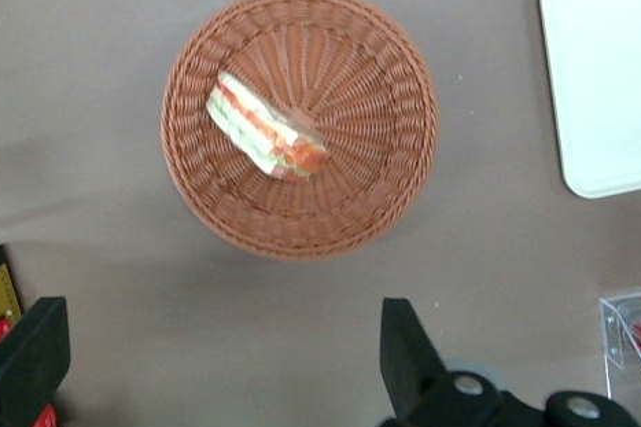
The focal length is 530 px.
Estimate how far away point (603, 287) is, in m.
0.64
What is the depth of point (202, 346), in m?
0.66
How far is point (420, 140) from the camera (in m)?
0.57
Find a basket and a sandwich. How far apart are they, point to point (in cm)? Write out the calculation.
Basket: at (375, 198), depth ~ 59.4 cm
Sandwich: at (265, 125), depth ~ 51.4 cm
Gap across the image ~ 14.6 cm
Depth gap = 59.4 - 51.4 = 8.0 cm
Distance = sqrt(gap across the image**2 + depth gap**2) = sqrt(14.6**2 + 8.0**2) = 16.6 cm
